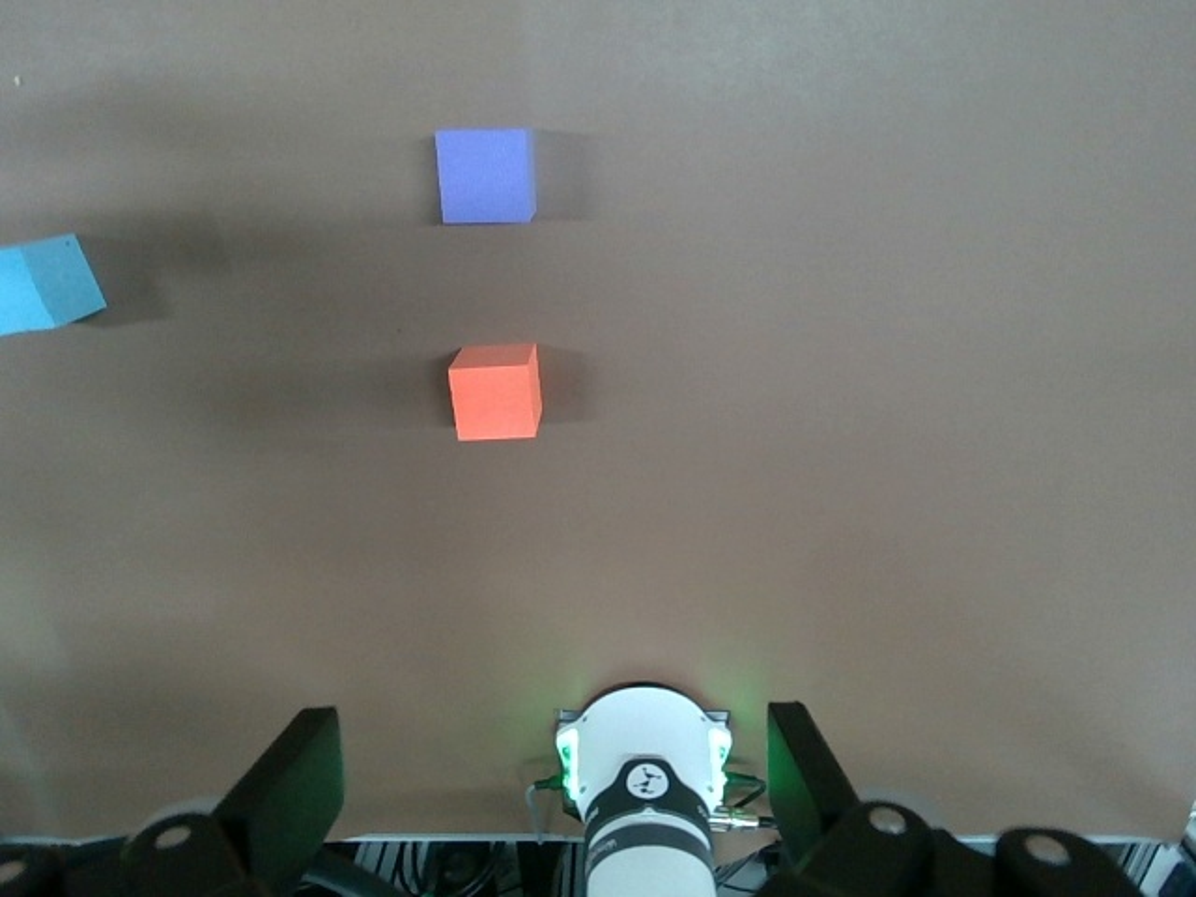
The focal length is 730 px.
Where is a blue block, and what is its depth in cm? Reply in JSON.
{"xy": [49, 284], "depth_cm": 53.1}
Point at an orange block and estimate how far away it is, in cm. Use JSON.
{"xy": [496, 393], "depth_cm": 55.7}
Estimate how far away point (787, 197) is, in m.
0.547
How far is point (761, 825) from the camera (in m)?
0.792
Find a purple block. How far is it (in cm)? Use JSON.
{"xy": [484, 176], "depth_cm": 48.6}
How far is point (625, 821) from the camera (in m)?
0.632
